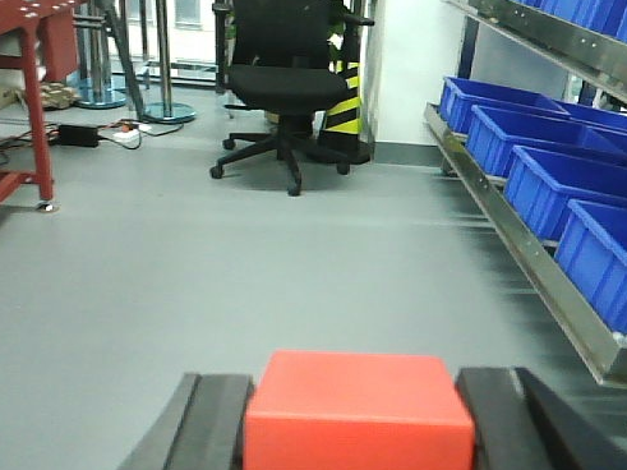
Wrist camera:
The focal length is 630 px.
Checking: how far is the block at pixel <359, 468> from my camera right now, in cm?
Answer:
Approximately 9.1cm.
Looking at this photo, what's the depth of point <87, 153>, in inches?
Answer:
Approximately 118.3in.
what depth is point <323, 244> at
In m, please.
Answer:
2.340m.
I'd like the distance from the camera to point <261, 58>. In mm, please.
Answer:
Roughly 2951mm from the viewpoint.
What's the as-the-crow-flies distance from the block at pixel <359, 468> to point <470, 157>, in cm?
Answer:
It comes to 224.9cm.
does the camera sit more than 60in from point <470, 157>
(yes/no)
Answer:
yes
